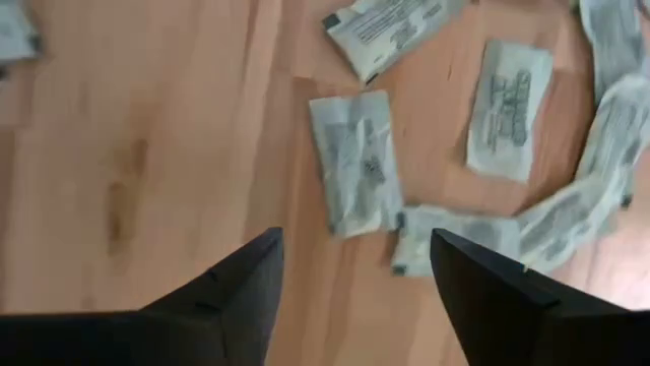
The camera is separated from the surface at column 358, row 297 by 6.1 in.
The camera is separated from the surface at column 8, row 184 by 5.2 in.
When the surface at column 120, row 56 and the surface at column 504, row 221 are compared by distance to the camera, the closer is the surface at column 120, row 56.
Relative to the camera, the surface at column 331, row 39 sits at a depth of 5.8 in.
The image puts the surface at column 245, row 144 at a depth of 5.7 in.
In this image, the depth of the surface at column 370, row 69 is roughly 5.8 in.
